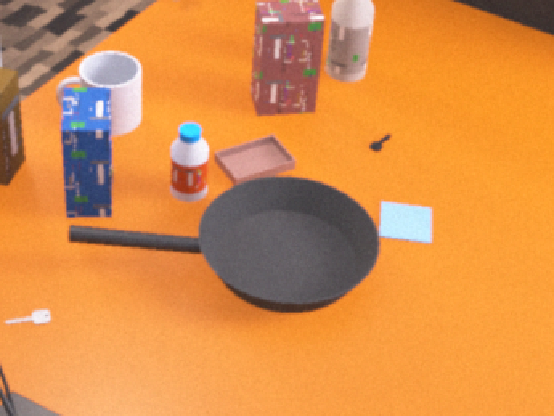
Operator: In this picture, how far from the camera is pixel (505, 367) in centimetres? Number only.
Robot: 142
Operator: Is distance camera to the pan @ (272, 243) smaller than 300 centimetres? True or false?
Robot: true
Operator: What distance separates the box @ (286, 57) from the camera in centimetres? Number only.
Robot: 169
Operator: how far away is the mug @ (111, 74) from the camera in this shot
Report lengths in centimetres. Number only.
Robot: 173
